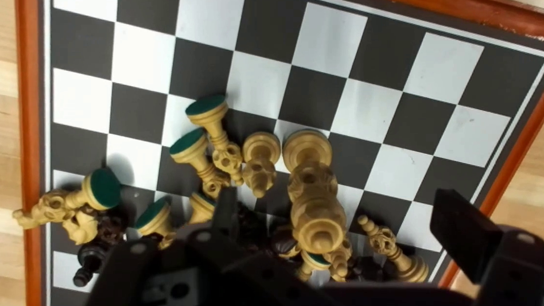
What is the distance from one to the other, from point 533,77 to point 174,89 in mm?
244

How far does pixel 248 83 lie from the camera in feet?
0.818

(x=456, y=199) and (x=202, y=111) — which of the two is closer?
(x=456, y=199)

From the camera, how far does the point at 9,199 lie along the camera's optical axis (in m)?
0.309

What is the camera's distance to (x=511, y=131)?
0.256 m

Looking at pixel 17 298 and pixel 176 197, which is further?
pixel 17 298

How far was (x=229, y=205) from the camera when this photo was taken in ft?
0.445

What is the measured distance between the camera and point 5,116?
0.281m

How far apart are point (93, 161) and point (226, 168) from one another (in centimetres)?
10.7

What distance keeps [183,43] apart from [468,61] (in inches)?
7.50

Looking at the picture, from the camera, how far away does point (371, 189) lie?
10.90 inches

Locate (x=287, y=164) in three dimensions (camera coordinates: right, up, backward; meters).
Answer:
(0.011, -0.009, -0.259)

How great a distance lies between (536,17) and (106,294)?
28.5 cm

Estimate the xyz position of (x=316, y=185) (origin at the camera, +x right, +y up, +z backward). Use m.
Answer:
(0.025, -0.018, -0.202)

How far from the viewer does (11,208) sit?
313mm

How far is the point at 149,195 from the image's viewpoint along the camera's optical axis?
286mm

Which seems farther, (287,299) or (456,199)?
(456,199)
